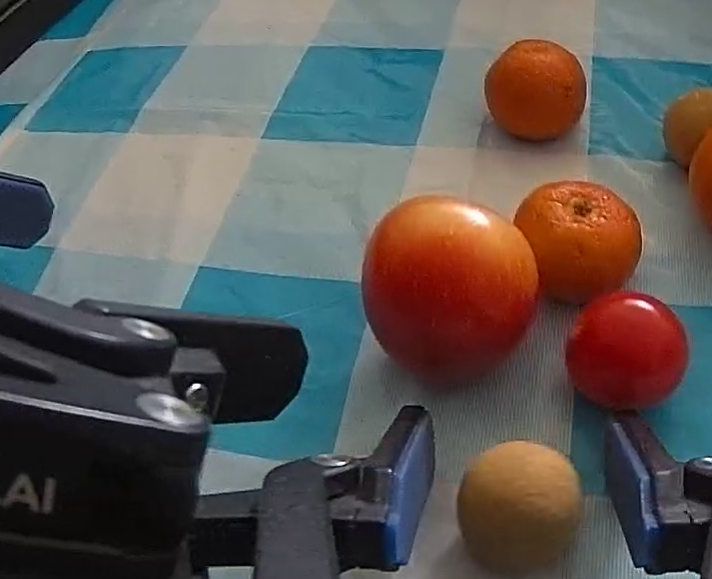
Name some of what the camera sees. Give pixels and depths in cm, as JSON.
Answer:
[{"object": "big tomato", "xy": [450, 285], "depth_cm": 15.2}, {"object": "tan longan", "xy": [520, 505], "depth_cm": 12.4}, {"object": "blue checked cloth", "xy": [330, 79], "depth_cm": 26.1}]

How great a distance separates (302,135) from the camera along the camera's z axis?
0.244 meters

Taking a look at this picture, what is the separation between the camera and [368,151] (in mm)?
233

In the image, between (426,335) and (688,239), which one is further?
(688,239)

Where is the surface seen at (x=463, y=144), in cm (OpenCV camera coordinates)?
(3.3, -4.5, 22.7)

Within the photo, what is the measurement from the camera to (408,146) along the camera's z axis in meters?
0.231

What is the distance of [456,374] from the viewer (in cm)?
16.3

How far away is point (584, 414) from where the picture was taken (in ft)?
0.534

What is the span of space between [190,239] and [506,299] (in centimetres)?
10.8

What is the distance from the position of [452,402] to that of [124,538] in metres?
0.110

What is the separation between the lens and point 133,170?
247 millimetres

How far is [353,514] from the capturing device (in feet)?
0.335

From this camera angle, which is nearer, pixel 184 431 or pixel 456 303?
pixel 184 431

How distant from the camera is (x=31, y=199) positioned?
15.8 centimetres

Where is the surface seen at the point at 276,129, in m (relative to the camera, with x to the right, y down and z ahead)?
(-0.028, -0.053, 0.248)

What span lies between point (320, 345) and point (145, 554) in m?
0.118

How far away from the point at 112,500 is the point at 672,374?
0.122 metres

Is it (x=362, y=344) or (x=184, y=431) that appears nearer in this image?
(x=184, y=431)
